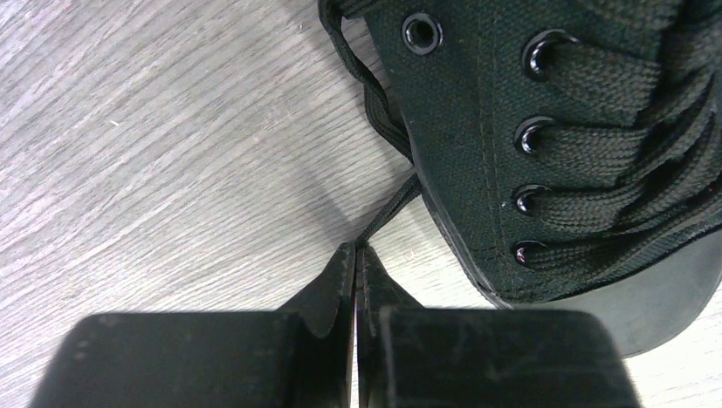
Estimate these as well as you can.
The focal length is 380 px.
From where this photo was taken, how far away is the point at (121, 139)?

124 mm.

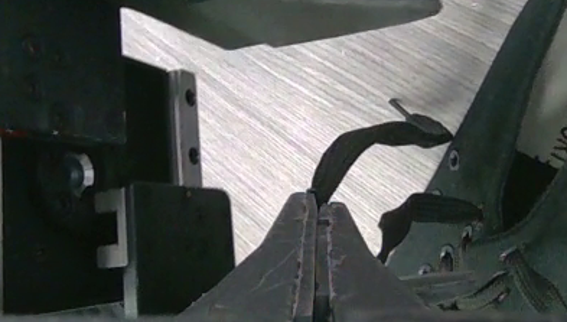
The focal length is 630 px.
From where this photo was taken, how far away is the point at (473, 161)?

219 mm.

